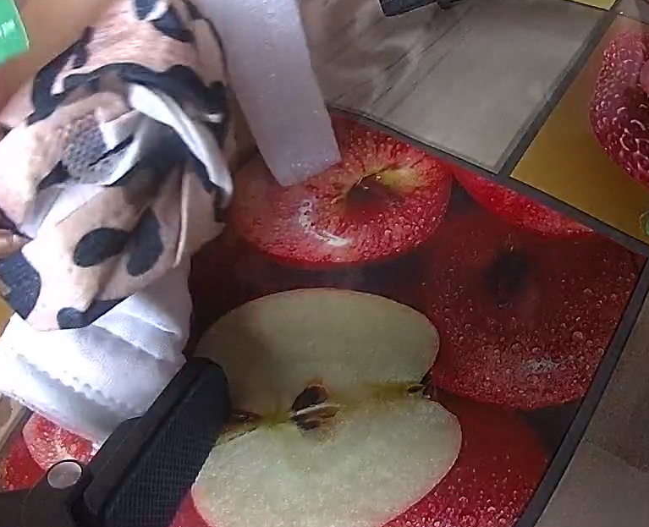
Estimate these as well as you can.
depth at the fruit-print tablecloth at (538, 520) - 9.1 cm
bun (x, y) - not visible
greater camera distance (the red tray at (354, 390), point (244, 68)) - not in the image
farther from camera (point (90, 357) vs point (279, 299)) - point (279, 299)
